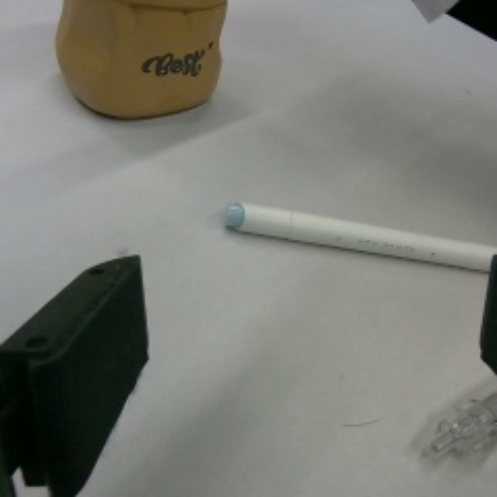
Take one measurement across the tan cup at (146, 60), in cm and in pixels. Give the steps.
Actual span ≈ 7.9 cm
Edge pixels: (59, 60), (220, 60)
Span in pixels = 220 - 59 = 161 px
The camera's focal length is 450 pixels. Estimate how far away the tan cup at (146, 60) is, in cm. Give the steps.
Distance = focal length * actual span / span in pixels = 450 * 7.9 / 161 = 22.1 cm
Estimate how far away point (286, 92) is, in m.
0.294
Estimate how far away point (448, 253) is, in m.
0.213
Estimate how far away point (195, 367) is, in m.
0.152
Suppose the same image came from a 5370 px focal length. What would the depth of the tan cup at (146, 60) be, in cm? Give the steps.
Distance = focal length * actual span / span in pixels = 5370 * 7.9 / 161 = 263.5 cm
